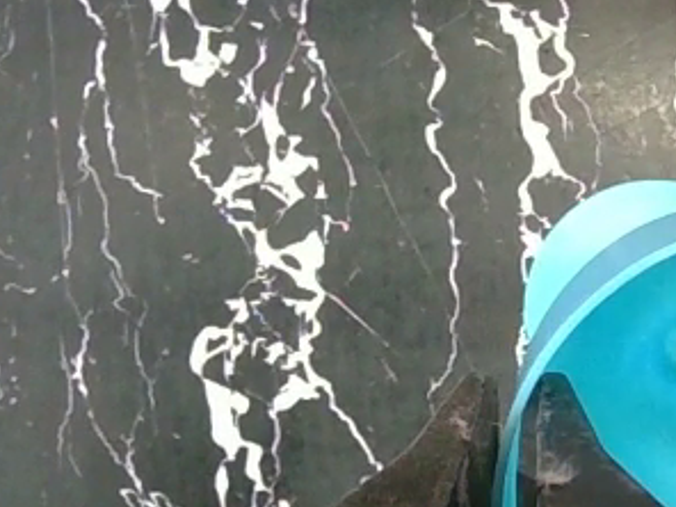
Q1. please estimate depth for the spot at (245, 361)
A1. 39.9 cm

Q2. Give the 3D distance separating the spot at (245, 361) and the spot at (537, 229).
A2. 12.7 cm

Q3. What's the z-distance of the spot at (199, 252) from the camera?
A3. 40.3 cm

